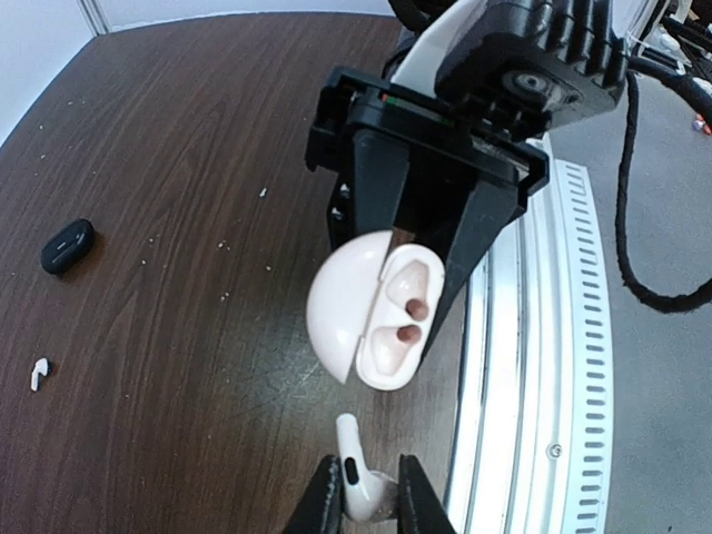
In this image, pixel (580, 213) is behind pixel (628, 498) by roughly 107 millimeters.
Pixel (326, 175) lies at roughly 330 millimeters from the camera.
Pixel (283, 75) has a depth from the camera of 397 millimeters.
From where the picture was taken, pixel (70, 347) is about 257 millimeters away.
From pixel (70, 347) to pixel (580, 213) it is 484 millimeters.
